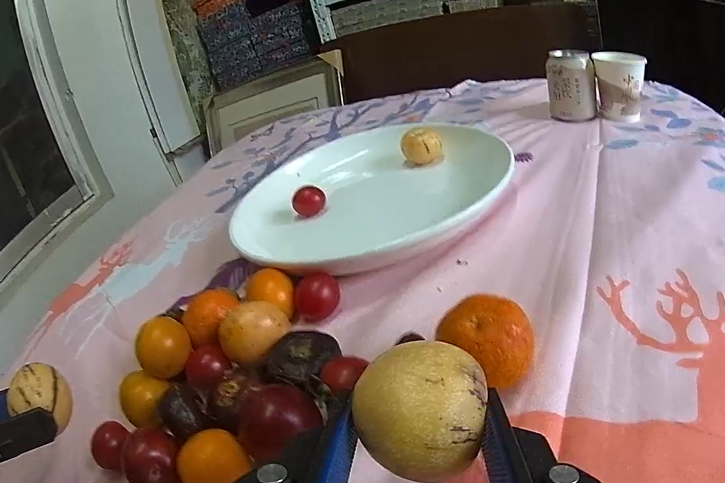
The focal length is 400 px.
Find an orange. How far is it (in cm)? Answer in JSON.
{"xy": [490, 328], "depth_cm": 17.1}
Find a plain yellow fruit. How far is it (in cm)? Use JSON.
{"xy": [418, 402], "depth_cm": 9.9}
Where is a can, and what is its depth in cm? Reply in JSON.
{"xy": [570, 68], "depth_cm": 41.2}
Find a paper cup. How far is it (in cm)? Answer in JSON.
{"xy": [620, 71], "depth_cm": 38.4}
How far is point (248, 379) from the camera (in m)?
0.201
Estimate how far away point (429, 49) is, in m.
1.124
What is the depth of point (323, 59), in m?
1.185
